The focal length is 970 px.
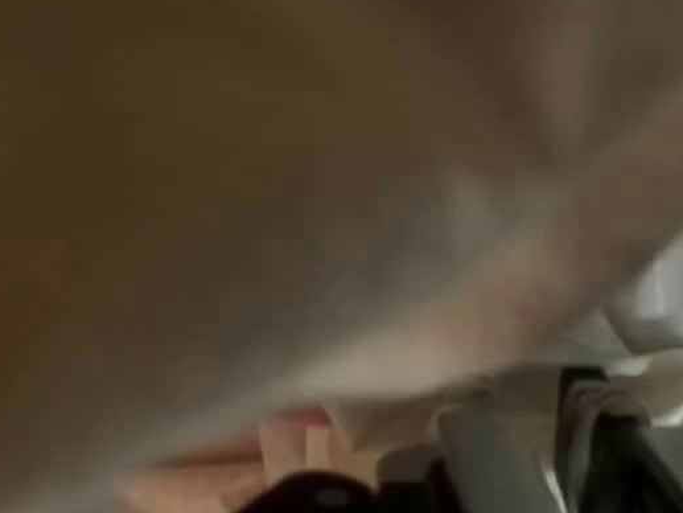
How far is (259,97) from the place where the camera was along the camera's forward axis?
0.13 m

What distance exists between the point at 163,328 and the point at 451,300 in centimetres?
4.2

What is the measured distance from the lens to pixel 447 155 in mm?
135

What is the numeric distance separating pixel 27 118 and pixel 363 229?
0.05 meters

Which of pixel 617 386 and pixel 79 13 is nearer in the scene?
pixel 79 13

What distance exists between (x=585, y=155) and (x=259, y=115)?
0.05m

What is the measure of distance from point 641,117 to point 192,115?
2.44 inches

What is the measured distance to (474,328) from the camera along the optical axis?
0.14 metres

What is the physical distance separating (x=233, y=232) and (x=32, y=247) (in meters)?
0.03

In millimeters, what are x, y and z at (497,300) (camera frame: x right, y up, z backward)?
(23, -7, -142)

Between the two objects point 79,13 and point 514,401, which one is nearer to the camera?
point 79,13

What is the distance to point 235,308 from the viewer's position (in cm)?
14.1

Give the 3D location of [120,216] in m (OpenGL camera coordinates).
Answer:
(-0.031, 0.006, -0.136)

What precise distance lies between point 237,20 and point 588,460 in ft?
0.28

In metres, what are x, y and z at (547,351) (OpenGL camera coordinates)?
(0.031, -0.014, -0.145)

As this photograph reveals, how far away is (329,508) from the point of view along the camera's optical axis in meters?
0.11

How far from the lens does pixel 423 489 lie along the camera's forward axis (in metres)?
0.13

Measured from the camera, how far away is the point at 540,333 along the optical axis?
144 mm

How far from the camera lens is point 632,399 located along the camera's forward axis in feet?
0.51

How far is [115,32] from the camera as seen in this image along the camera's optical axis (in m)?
0.13
